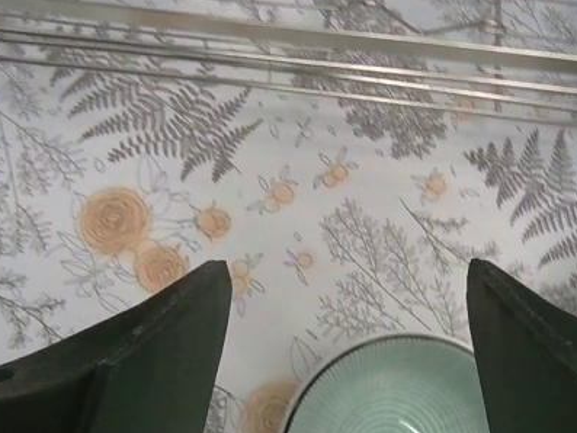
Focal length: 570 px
Of the two, the spot at pixel (224, 252) and the spot at pixel (480, 314), the one nearest the camera is the spot at pixel (480, 314).
The camera is separated from the spot at pixel (239, 98) by 14.3 inches.
The direct distance between the spot at pixel (278, 369) and the spot at pixel (239, 98) works out to 6.6 inches.
